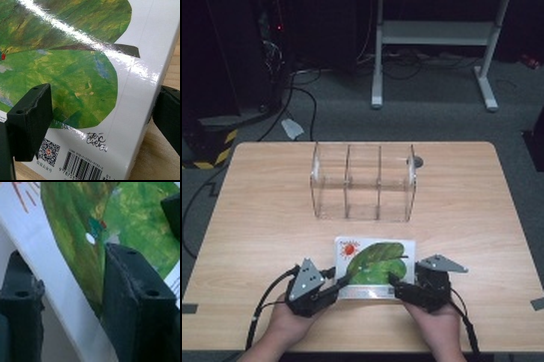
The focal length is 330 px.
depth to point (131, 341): 80 millimetres.
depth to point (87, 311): 101 millimetres.
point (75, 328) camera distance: 94 millimetres.
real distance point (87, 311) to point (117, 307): 14 millimetres.
